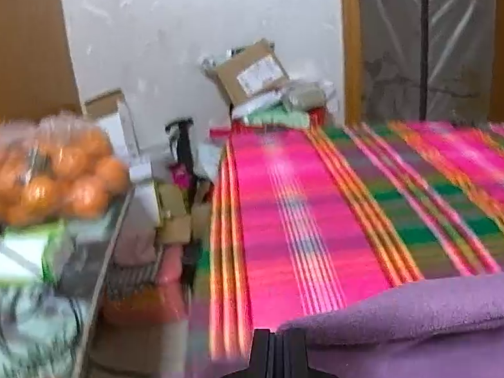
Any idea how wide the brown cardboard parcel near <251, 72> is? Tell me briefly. Looks like 7.6 in.
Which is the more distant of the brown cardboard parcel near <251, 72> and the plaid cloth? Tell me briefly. The brown cardboard parcel.
